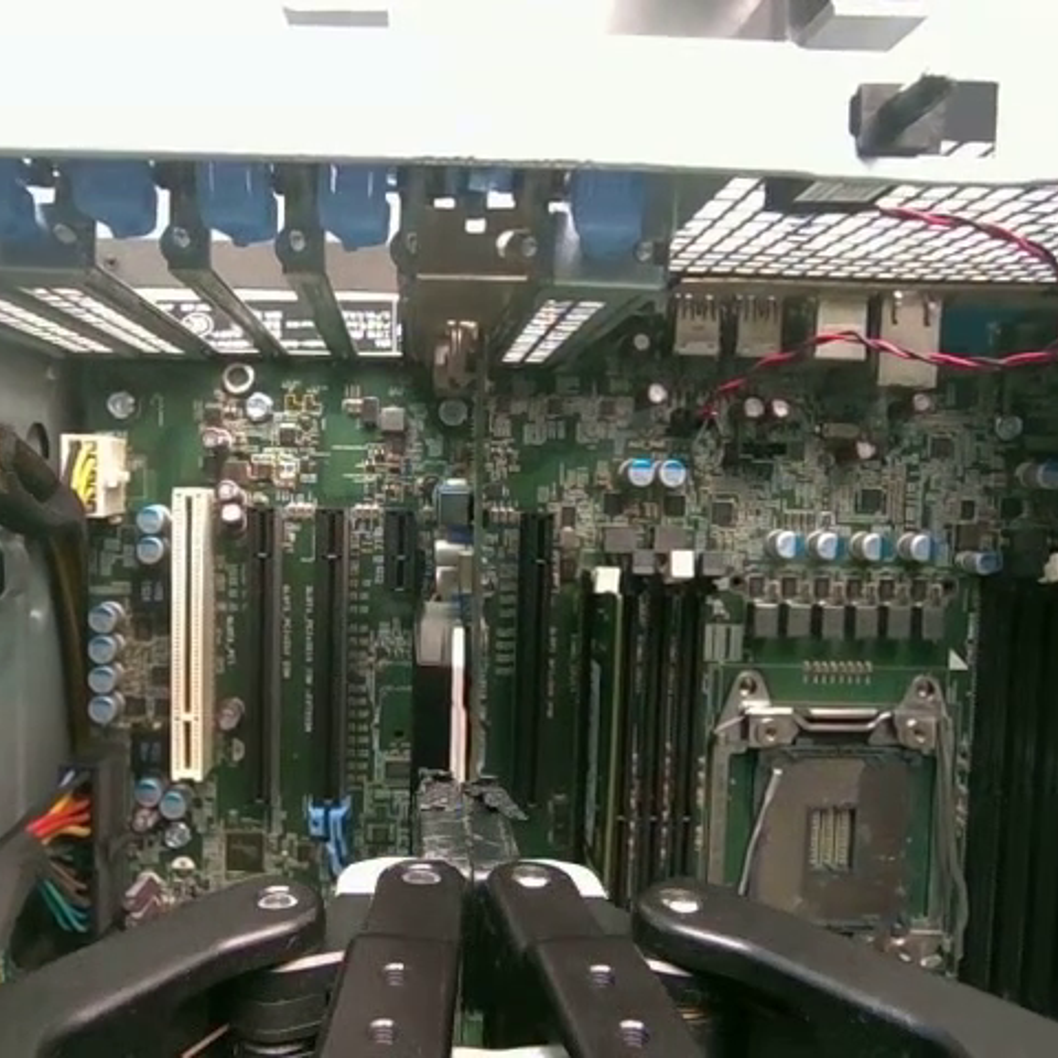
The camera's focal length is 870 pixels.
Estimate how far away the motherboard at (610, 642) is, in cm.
26.8
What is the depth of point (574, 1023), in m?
0.08
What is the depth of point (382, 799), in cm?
26.9
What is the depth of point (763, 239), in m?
0.19
